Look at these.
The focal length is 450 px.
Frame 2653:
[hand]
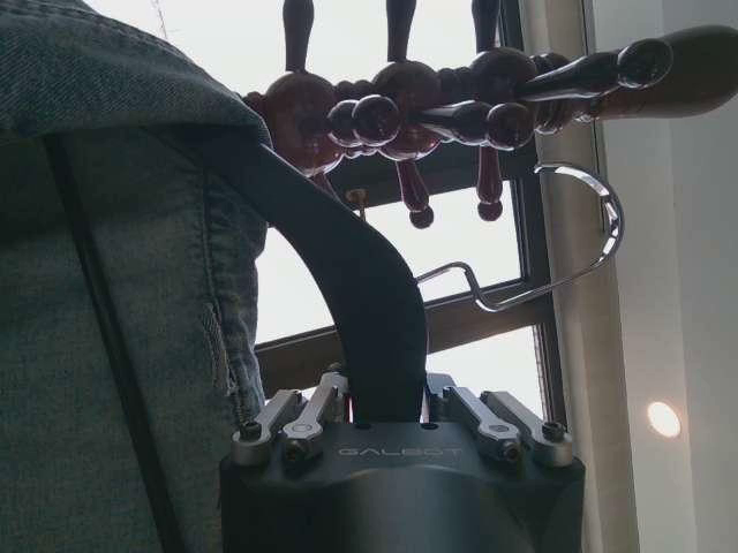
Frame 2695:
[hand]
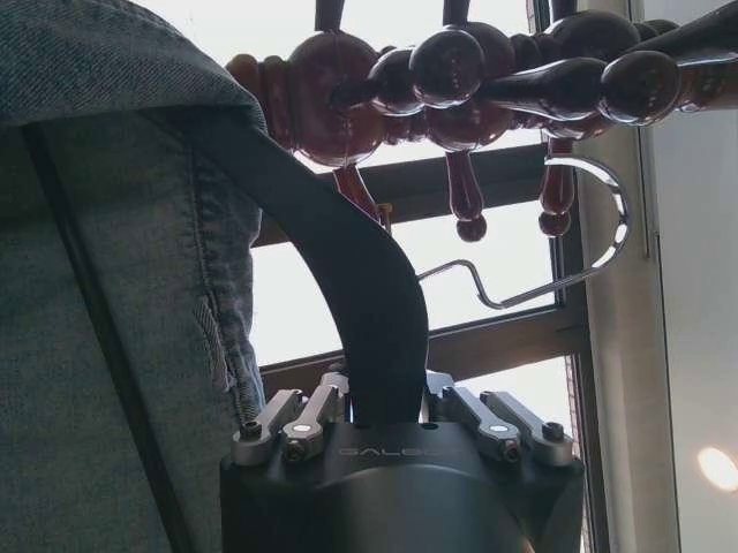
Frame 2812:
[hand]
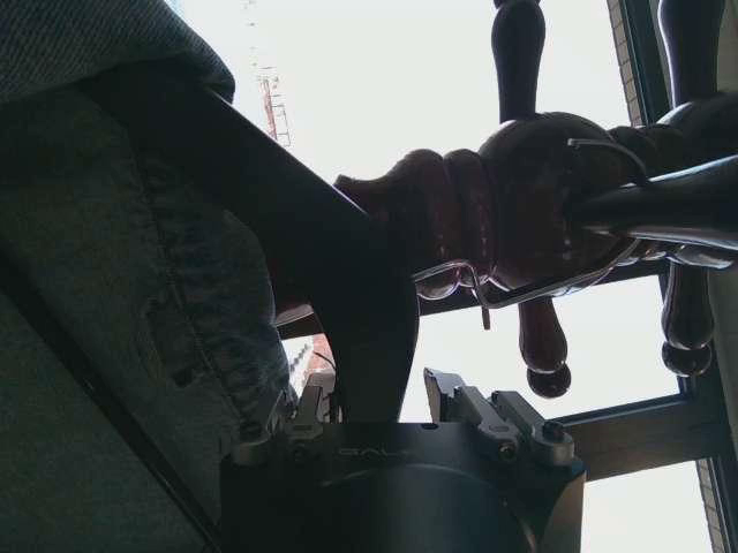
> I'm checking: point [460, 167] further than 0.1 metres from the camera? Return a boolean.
true
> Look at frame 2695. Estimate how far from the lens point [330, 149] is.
approximately 0.291 metres
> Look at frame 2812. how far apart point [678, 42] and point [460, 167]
approximately 0.155 metres
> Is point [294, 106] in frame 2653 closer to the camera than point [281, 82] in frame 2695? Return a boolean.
false
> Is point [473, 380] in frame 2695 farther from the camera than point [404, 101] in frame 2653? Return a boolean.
true
